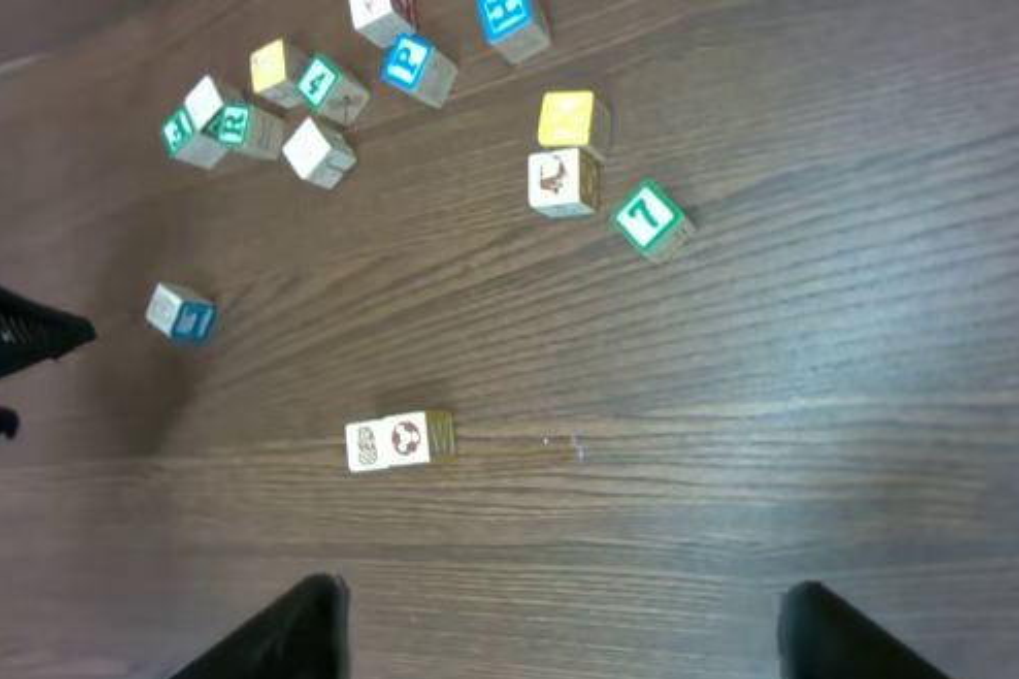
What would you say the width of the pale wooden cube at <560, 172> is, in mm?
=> 38
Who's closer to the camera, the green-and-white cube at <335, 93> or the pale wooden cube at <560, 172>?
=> pale wooden cube
